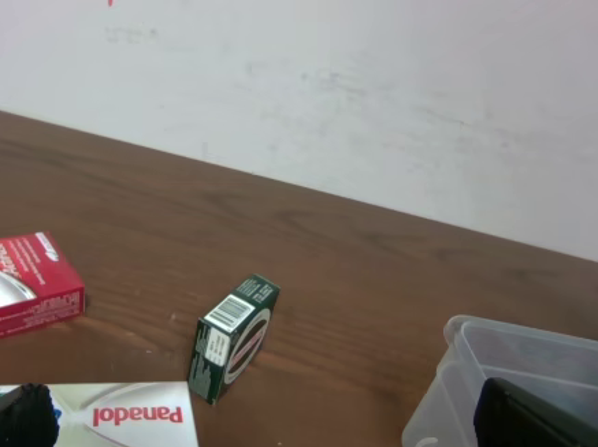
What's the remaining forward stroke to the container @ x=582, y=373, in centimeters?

14.5 centimeters in the pointing direction.

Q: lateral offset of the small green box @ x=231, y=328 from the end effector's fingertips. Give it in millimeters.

13 millimeters left, approximately.

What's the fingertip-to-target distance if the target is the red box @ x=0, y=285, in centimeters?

I'd put it at 25.5 centimeters.

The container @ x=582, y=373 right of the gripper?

Yes.

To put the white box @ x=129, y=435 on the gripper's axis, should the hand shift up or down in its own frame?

In the tool frame, the vertical direction toward the white box @ x=129, y=435 is down.

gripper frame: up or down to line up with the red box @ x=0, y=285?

To aim directly at the red box @ x=0, y=285, the end effector must shift, in its own frame, down.

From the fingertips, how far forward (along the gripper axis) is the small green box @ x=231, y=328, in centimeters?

Close to 14.1 centimeters.

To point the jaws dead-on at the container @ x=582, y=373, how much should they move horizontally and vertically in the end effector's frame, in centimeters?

The gripper should go 20.8 centimeters right and 12.3 centimeters down.

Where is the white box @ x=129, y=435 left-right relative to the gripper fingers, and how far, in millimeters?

Something like 64 millimeters left.

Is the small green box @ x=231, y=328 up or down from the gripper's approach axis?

Move the gripper down.

